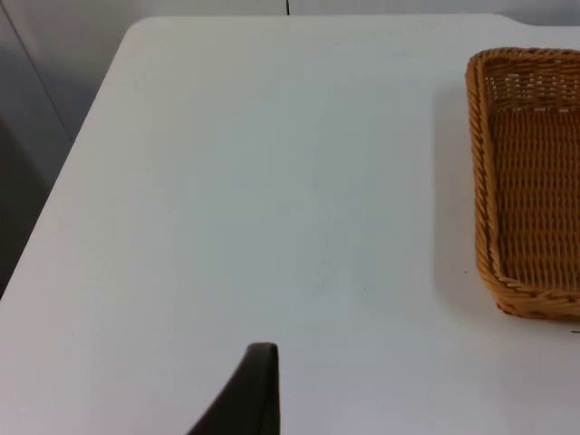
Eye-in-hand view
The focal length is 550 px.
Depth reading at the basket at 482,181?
Maybe 460 mm.
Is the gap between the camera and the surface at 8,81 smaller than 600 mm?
No.
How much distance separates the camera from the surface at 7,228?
About 1166 mm.
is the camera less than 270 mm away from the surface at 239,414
Yes.
